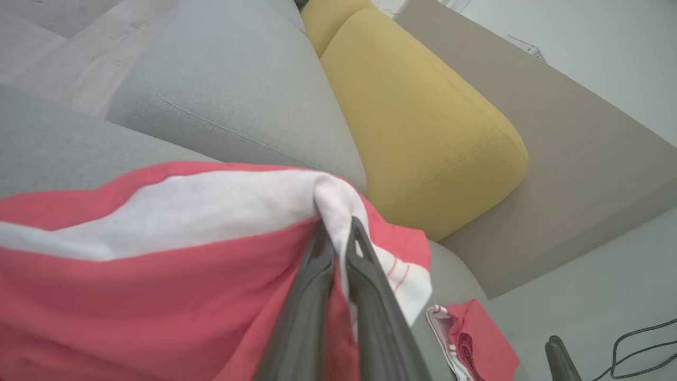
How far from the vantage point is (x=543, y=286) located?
864 mm

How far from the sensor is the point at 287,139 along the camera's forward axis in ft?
1.782

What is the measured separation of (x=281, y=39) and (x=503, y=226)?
95.8 cm

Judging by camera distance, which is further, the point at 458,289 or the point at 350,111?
the point at 350,111

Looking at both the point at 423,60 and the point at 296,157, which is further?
the point at 423,60

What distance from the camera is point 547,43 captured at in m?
1.087

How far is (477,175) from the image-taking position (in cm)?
62.9

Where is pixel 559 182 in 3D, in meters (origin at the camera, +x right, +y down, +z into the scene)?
(0.596, -0.053, 0.678)

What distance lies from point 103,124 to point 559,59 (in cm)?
149.6

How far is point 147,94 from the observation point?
40.6 cm

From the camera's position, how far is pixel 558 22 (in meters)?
1.068

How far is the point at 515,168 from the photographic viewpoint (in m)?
0.651

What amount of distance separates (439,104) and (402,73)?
223 mm

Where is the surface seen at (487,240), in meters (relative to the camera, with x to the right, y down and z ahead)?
(0.452, 0.116, 0.778)

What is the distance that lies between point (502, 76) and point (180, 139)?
3.348ft

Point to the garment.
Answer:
(133,264)

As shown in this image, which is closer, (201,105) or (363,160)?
(201,105)

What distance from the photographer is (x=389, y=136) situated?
76.6 centimetres
